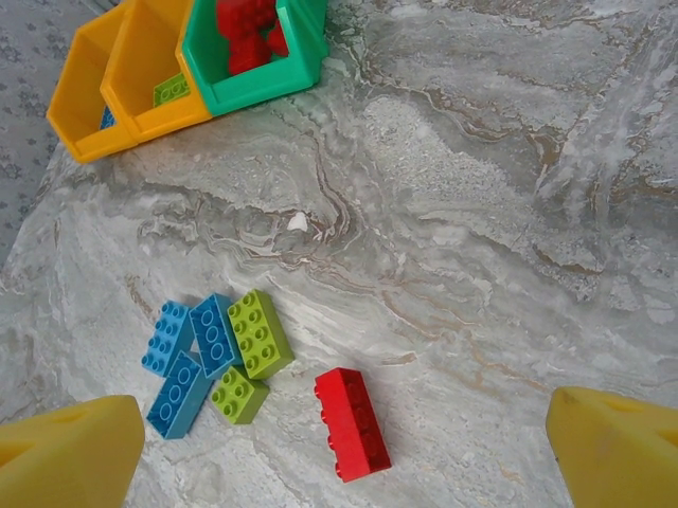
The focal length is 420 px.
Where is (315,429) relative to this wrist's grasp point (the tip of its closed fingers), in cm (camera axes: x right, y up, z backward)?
(-1.9, -8.8, -19.7)

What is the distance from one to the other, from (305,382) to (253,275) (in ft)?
0.36

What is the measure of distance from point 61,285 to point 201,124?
270 mm

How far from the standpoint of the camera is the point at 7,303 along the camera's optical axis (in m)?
0.57

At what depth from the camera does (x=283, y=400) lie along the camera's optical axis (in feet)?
1.02

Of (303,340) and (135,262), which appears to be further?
(135,262)

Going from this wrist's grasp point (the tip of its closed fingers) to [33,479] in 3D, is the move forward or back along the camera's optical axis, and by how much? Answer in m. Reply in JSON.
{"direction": "back", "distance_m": 0.031}

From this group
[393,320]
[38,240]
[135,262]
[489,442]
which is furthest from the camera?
[38,240]

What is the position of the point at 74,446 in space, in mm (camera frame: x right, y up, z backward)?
(-46, -34, -72)

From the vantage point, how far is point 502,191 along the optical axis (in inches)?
11.02

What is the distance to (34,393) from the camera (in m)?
0.47

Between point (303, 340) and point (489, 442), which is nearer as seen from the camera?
point (489, 442)

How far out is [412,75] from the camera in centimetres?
35.0

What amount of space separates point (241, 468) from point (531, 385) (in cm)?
21.6

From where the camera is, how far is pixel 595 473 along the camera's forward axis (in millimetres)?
78

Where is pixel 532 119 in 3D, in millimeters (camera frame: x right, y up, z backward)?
(134, 94, -286)

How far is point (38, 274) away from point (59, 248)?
0.05 meters

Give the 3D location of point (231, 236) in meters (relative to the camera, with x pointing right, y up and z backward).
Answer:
(-0.104, 0.017, -0.394)

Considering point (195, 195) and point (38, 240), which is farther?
point (38, 240)

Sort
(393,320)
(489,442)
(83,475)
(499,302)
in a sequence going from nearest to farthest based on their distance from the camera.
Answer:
(83,475), (489,442), (499,302), (393,320)

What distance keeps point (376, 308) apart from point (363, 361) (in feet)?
0.12

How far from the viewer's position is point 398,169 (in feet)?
1.07

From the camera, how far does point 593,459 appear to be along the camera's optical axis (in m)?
0.08

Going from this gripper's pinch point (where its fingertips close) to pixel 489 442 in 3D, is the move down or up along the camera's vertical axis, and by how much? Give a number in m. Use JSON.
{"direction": "down", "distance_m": 0.073}

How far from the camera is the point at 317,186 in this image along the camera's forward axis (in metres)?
0.36

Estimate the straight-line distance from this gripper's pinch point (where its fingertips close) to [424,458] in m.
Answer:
0.19

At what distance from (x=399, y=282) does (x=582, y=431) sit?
21.4 cm
